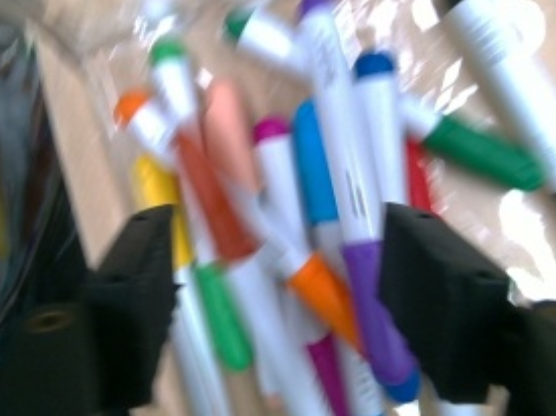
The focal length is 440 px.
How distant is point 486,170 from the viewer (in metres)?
0.173

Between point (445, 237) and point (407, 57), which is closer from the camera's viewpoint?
point (445, 237)

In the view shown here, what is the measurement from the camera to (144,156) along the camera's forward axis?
174 mm

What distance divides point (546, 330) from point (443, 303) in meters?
0.014

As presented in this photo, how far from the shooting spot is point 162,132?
170 mm

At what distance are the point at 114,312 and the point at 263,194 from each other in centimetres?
11.1

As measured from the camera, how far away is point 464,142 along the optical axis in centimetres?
17.0

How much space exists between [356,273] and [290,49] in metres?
0.088

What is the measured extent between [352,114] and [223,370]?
0.118 m

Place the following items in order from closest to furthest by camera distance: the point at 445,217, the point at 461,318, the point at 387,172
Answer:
the point at 461,318 → the point at 387,172 → the point at 445,217

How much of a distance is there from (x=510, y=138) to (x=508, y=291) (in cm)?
13.2

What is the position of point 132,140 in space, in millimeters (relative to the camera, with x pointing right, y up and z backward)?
(-62, 29, -182)

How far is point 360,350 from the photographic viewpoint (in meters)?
0.170

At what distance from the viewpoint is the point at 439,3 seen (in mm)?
178

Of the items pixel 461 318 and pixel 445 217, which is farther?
pixel 445 217

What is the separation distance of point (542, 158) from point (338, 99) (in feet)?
0.268

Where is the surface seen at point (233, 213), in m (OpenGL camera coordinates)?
(-0.018, -0.002, -0.172)

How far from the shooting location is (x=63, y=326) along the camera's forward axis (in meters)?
0.064

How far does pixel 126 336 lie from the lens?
68mm

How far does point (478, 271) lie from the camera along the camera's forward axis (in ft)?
0.235

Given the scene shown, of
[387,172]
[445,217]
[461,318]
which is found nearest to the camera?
[461,318]

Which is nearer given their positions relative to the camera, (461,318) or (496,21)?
(461,318)

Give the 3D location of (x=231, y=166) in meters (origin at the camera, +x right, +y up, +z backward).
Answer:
(-0.019, 0.016, -0.173)
